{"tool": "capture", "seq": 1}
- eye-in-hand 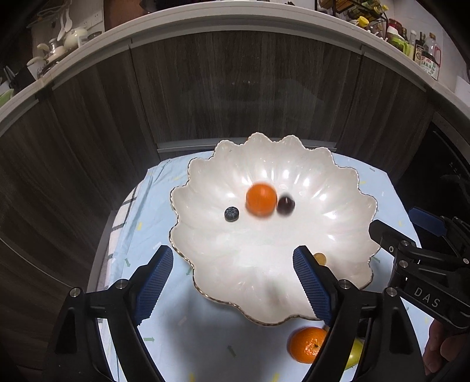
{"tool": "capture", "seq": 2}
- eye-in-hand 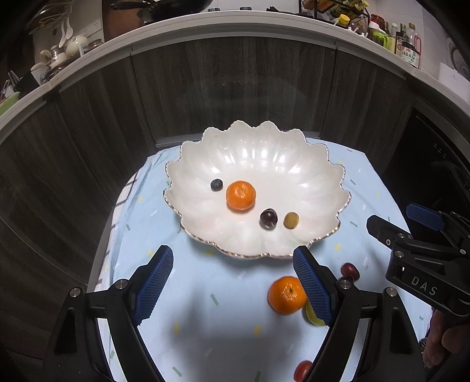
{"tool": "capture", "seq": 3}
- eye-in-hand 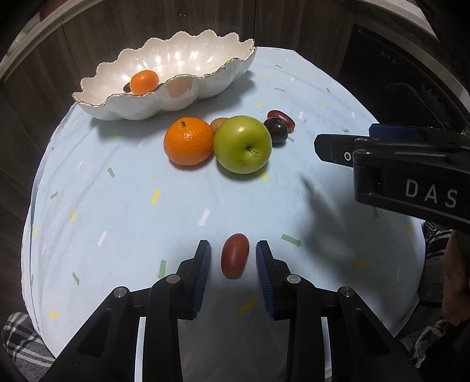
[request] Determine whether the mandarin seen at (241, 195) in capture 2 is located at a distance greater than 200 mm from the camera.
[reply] yep
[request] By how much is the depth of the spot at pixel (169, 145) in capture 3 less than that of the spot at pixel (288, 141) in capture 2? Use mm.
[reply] 194
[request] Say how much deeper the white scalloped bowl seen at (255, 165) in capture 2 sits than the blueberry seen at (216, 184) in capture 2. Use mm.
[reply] 47
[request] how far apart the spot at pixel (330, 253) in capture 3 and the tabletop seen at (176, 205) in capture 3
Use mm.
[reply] 129
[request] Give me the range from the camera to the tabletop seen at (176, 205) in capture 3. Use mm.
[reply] 142
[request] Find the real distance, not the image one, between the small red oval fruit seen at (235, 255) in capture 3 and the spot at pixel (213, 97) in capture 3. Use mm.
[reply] 206
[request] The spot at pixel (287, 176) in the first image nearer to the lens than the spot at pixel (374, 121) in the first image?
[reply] yep
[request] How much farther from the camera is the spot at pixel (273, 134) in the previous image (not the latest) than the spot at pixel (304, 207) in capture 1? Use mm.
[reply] 65
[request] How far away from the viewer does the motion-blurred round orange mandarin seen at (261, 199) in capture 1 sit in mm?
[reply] 249
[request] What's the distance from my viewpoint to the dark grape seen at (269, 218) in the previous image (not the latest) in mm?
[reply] 248
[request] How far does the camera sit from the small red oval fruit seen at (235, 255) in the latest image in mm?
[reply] 113
